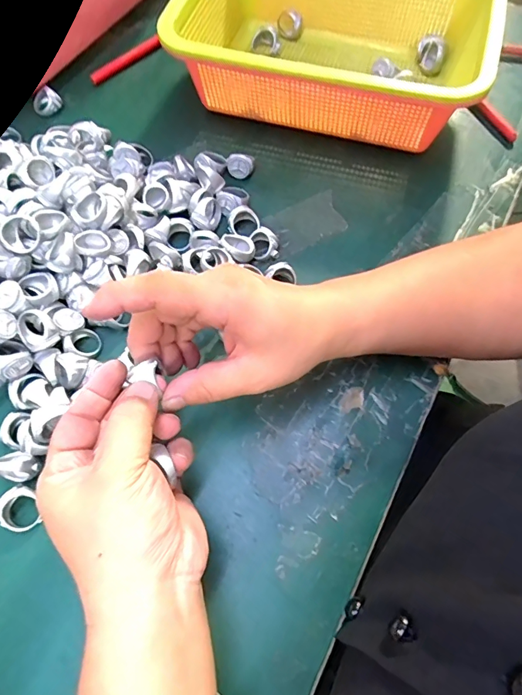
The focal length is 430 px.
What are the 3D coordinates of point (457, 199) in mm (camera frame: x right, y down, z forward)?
(168, -127, 372)

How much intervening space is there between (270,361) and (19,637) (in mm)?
206

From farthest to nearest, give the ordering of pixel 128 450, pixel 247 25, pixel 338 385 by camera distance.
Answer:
pixel 247 25
pixel 338 385
pixel 128 450

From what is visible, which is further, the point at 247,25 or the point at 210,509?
the point at 247,25

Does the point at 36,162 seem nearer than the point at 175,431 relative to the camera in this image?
No

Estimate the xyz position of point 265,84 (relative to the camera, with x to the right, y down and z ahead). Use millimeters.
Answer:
(4, -217, 358)

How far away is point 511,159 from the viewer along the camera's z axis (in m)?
0.390

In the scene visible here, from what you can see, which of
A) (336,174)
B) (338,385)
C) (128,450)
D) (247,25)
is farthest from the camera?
(247,25)

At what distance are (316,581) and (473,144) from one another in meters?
0.392

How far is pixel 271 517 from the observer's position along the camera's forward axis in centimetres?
26.6

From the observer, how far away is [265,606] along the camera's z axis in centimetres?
24.6

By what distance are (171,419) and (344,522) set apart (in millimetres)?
124

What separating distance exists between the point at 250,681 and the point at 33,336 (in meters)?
0.244

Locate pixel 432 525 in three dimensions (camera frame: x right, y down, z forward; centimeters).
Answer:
(7.8, 8.1, 19.7)

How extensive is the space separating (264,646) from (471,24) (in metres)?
0.493

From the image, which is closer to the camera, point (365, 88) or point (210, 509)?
point (210, 509)

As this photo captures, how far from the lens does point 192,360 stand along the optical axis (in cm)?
27.5

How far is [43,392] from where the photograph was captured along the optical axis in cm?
27.4

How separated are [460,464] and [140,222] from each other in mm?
288

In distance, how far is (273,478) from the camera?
10.83 inches

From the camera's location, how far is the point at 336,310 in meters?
0.243

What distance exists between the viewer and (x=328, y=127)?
385 mm

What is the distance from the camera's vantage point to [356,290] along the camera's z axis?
10.16 inches
